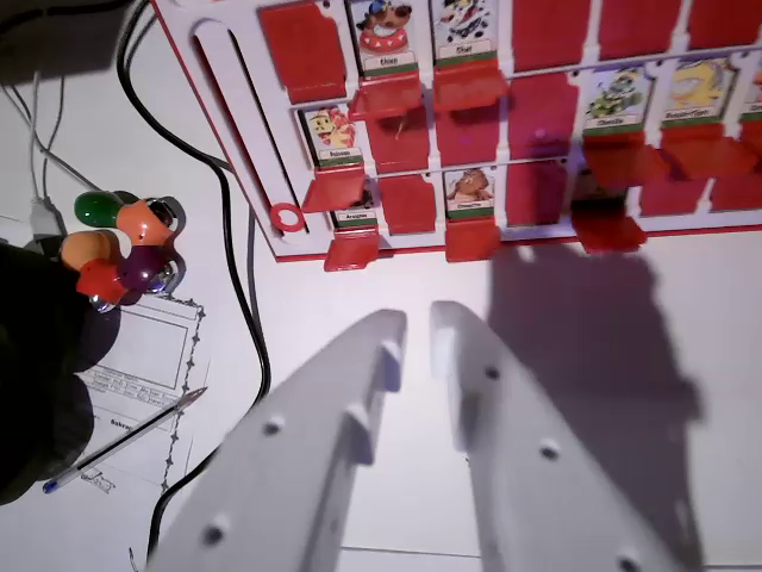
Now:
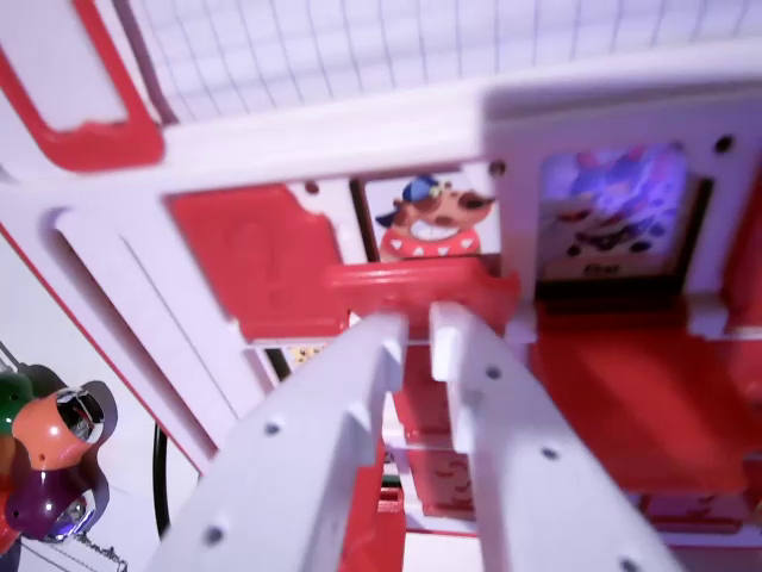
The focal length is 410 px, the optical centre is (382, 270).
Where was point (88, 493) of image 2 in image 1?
[172, 262]
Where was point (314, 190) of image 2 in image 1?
[327, 4]
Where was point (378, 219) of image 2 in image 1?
[357, 25]
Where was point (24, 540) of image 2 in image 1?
[121, 307]
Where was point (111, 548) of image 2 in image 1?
[190, 299]
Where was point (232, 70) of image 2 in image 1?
out of view
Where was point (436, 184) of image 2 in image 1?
[384, 3]
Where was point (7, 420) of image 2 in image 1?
[112, 217]
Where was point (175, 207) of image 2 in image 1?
[261, 15]
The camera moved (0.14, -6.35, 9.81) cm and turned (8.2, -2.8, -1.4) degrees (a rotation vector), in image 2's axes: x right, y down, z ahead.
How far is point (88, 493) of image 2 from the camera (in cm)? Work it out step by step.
In image 1: (172, 262)
Lens distortion: small
Corrected for the turn = (172, 262) rotated by (-8.2, 2.8, 1.4) degrees = (195, 316)
Parallax in y = 316 − 493 = -177 px
Pixels from centre = 316 − 270 = 46 px
Depth = (focal length × move down − pixels from centre × move ahead) ÷ parallax = (410 × (-6.35) − 46 × 9.81) ÷ (-177) = (-2603.5 − 451.26) ÷ (-177) = -3054.76 ÷ (-177) = 17.3 cm
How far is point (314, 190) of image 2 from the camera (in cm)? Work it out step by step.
In image 1: (327, 4)
Lens distortion: small
Corrected for the turn = (327, 4) rotated by (-8.2, 2.8, 1.4) degrees = (356, 81)
Parallax in y = 81 − 190 = -109 px
Pixels from centre = 81 − 270 = -189 px
Depth = (focal length × move down − pixels from centre × move ahead) ÷ parallax = (410 × (-6.35) − (-189) × 9.81) ÷ (-109) = (-2603.5 − (-1854.09)) ÷ (-109) = -749.41 ÷ (-109) = 6.9 cm
